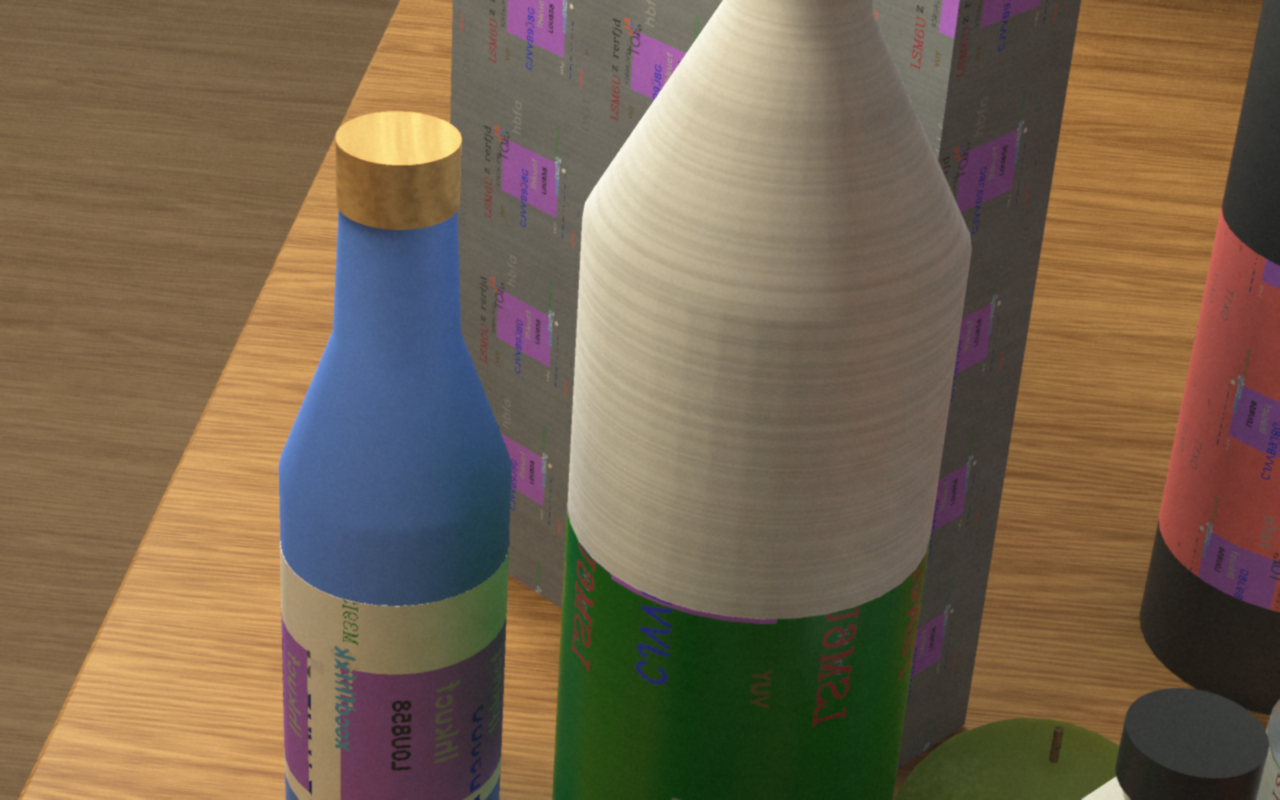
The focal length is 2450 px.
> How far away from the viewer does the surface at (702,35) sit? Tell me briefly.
Close to 530 mm.
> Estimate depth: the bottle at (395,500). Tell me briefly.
That's 606 mm.
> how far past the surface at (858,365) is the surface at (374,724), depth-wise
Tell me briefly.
The gap is 114 mm.
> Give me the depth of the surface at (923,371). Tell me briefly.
Close to 539 mm.
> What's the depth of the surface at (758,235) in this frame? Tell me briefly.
Estimated at 516 mm.
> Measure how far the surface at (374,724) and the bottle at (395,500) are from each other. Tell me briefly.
The distance is about 69 mm.
